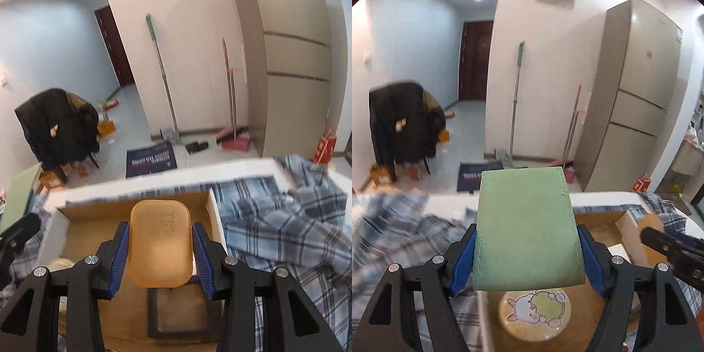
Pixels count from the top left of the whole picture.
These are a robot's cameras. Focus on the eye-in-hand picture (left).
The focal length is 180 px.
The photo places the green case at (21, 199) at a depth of 12 cm.
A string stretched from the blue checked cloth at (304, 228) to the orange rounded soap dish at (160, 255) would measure 18 cm.
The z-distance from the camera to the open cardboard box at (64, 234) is 23 cm.
